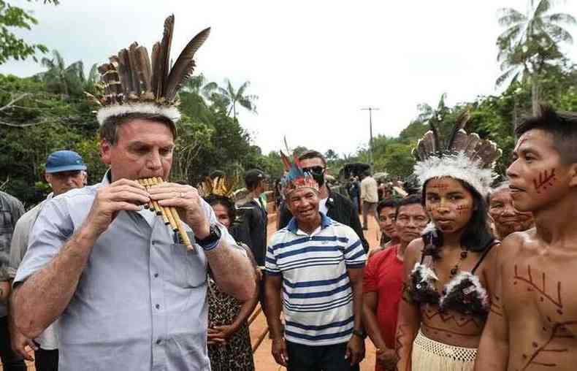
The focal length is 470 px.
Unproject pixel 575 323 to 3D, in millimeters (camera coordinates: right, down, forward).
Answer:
(1153, 555, 1865)

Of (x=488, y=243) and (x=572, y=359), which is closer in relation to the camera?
(x=572, y=359)

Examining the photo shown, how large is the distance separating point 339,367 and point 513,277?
1.71m

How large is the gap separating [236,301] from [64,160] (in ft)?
6.83

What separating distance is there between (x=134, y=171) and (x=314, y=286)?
1767 millimetres

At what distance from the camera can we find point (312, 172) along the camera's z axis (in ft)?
14.9

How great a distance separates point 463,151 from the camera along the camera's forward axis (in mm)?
2764

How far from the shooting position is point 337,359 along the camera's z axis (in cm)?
341

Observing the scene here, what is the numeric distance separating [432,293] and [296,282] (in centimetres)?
114

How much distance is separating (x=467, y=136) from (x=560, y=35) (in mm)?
34775

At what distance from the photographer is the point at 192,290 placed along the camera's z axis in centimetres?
210

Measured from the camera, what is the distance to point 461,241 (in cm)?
268

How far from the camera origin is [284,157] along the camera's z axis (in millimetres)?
4160

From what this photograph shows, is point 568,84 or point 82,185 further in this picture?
point 568,84

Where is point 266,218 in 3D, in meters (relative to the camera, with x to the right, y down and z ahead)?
(-0.32, 0.47, 6.59)

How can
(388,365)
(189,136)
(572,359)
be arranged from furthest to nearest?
(189,136)
(388,365)
(572,359)

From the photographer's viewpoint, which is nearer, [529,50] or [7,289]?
[7,289]

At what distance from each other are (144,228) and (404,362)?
5.55 ft

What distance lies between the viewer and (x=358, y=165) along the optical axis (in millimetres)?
25141

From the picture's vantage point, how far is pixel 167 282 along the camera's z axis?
203 cm

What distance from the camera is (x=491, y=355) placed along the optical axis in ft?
7.14

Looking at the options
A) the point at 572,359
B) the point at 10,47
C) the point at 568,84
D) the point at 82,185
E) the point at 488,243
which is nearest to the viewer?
the point at 572,359

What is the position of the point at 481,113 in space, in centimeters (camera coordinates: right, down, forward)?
(1124, -419, 2706)
